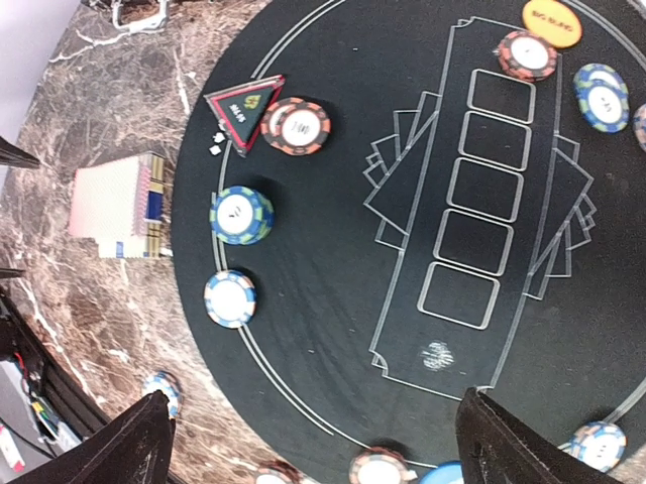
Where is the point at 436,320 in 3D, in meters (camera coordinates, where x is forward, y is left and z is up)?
(0.208, -0.079, -0.050)

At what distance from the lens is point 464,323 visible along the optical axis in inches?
7.98

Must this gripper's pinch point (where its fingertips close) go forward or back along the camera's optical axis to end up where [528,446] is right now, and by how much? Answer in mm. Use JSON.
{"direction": "back", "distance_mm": 36}

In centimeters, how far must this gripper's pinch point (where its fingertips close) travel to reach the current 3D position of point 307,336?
14.0

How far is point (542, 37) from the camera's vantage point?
177mm

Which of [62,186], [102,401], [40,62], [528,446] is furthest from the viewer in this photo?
[40,62]

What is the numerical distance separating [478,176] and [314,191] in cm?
11.2

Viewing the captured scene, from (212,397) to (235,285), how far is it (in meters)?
0.101

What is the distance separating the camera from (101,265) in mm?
301

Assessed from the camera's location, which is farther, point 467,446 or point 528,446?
point 467,446

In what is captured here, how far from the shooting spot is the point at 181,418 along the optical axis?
0.264 m

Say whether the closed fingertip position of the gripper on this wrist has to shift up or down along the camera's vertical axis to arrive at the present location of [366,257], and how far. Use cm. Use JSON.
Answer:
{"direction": "up", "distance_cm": 4.2}

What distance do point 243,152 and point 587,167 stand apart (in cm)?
25.1

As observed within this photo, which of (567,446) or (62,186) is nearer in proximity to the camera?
(567,446)

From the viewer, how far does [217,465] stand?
251 mm

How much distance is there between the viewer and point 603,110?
0.164 m

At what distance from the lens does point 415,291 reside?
0.214 meters

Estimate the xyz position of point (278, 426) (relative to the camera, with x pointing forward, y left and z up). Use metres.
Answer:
(0.235, 0.027, -0.138)

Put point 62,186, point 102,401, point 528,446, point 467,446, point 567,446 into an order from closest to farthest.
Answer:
point 528,446 < point 467,446 < point 567,446 < point 102,401 < point 62,186

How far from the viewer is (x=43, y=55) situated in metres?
0.408

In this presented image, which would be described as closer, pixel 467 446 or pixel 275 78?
pixel 467 446

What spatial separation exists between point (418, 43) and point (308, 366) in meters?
0.249

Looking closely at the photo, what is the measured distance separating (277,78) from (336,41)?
0.182 ft

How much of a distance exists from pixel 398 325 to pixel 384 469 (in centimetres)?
10.2

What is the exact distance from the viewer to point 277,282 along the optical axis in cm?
24.2

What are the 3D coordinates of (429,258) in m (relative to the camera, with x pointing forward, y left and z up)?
(0.212, -0.074, -0.010)

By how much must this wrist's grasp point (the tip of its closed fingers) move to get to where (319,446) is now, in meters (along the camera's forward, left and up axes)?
(0.131, -0.004, -0.098)
